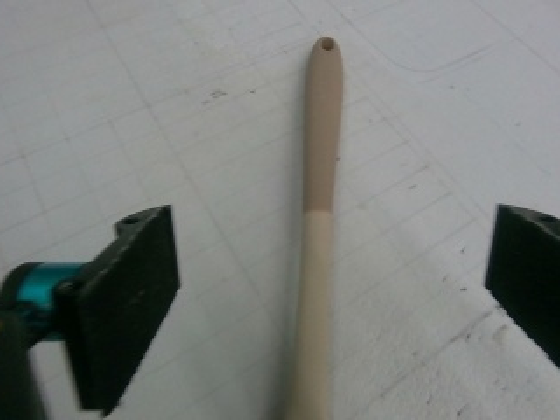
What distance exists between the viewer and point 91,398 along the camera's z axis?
66 millimetres

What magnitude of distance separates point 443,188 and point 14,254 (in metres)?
0.222

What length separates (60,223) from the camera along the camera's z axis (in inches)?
7.61

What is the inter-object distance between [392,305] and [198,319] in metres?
0.091

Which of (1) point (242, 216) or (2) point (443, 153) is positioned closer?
(1) point (242, 216)

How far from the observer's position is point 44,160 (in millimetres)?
209

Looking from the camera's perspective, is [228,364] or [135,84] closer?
[228,364]

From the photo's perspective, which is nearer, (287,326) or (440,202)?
(287,326)

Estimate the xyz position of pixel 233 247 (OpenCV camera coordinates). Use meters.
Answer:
(-0.023, 0.019, 0.190)

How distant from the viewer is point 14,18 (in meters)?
0.257

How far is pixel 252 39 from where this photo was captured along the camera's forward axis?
25.5 cm

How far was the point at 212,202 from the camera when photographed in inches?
7.89

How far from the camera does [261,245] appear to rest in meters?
0.190

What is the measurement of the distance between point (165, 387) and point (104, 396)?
104 mm

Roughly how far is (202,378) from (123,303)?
0.105 m

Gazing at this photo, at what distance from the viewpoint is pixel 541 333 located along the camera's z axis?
80 mm

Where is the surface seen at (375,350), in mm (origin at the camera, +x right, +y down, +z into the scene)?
(43, 63, 169)

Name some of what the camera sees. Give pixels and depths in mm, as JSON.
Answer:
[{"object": "wooden spoon handle", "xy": [319, 175], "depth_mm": 202}]
